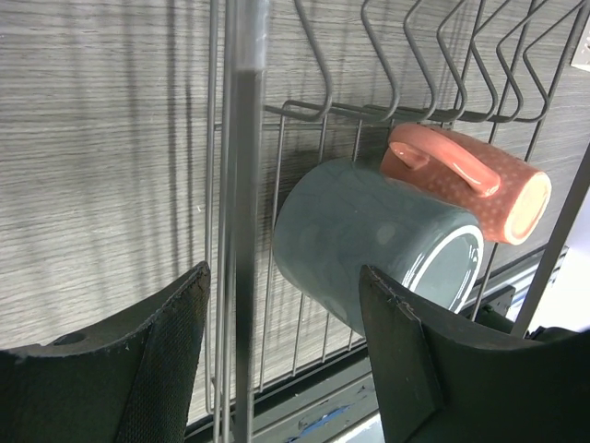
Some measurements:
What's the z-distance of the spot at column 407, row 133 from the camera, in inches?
8.0 inches.
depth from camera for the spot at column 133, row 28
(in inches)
6.2 inches.
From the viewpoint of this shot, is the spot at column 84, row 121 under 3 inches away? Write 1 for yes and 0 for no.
0
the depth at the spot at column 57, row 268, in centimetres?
17.7 centimetres.
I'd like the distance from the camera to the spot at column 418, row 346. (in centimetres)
8.1 centimetres.
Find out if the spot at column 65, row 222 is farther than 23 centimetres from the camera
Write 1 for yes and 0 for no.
0
